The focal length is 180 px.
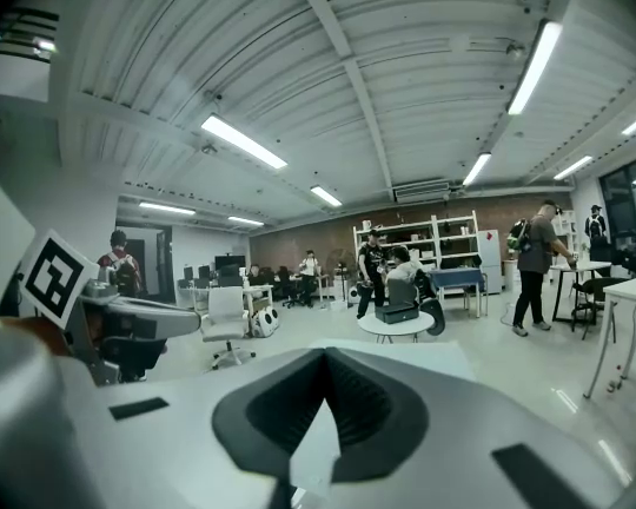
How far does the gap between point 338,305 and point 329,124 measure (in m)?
3.40

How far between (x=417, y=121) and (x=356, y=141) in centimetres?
92.8

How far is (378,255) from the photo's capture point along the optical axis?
2.80 metres

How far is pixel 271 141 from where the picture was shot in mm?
2281

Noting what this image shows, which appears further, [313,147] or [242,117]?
[313,147]

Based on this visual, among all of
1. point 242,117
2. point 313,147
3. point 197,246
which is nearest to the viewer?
point 242,117

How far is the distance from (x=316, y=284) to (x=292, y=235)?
1.90 m

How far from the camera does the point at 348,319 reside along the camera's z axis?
3206 mm

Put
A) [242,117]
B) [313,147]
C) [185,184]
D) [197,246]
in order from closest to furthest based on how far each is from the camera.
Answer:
[242,117] < [313,147] < [185,184] < [197,246]

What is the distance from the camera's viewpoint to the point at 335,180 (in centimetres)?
371.9

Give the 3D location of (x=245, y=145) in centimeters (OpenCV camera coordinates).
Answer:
(-82.2, -122.8, 175.9)

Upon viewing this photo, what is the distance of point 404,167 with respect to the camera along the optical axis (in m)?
3.18

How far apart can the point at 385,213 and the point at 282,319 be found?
380.4 cm

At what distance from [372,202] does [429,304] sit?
3.61 meters

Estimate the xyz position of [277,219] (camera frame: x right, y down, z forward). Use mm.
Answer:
(-1342, -1150, 5744)

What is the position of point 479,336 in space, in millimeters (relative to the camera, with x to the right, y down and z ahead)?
(2048, 1033, 1620)

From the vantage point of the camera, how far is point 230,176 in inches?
119.71

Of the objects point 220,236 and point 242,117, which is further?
point 220,236

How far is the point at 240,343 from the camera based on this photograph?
2.43m

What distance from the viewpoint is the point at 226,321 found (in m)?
2.04

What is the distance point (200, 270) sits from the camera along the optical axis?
383.6 cm

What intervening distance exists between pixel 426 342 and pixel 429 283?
756 mm

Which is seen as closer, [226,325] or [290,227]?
[226,325]
